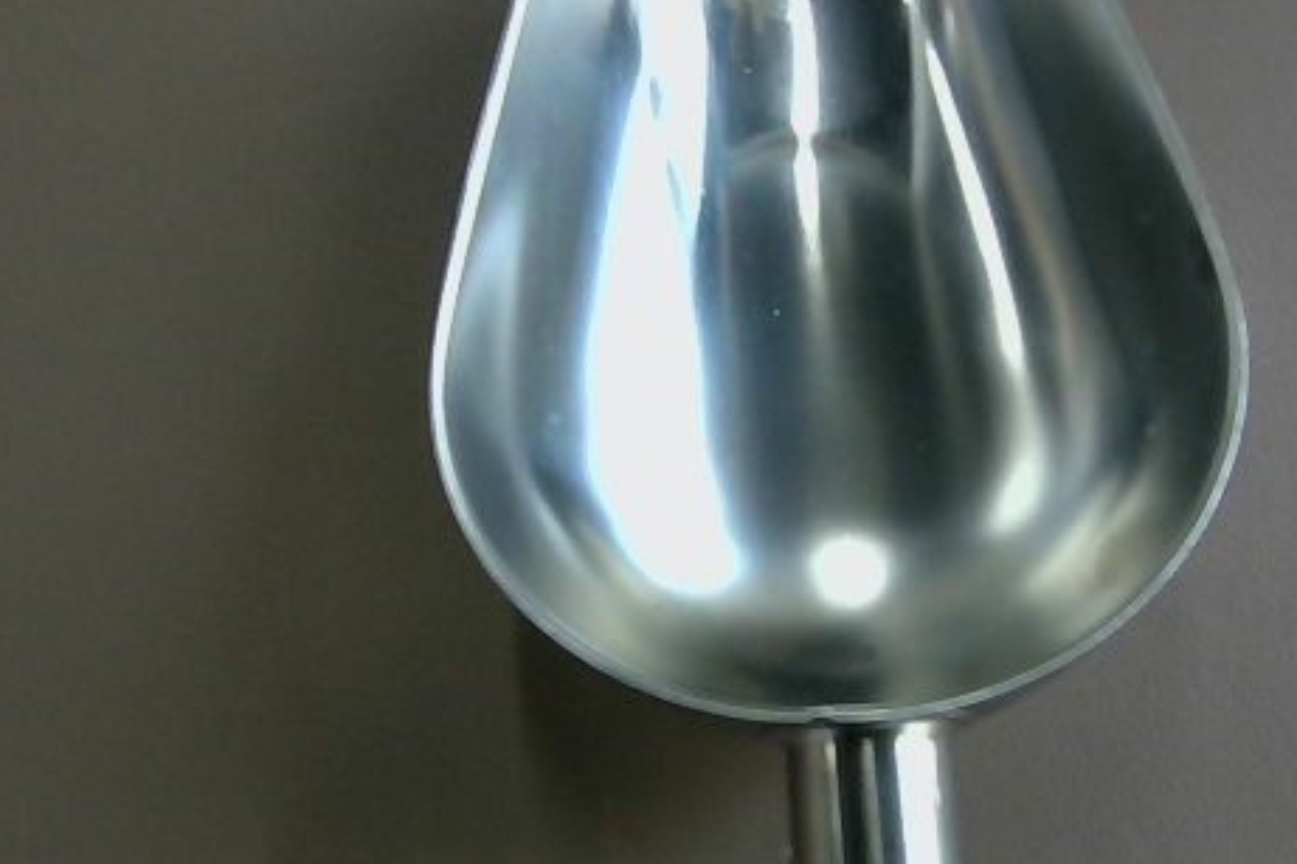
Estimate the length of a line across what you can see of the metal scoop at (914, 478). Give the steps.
Actual span ≈ 9.2 cm
Edges: (435, 363), (1190, 544)
Span in pixels = √((1190 − 435)² + (544 − 363)²) = 776 px
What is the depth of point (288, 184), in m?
0.21
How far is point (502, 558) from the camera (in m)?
0.15
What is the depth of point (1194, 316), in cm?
15.9
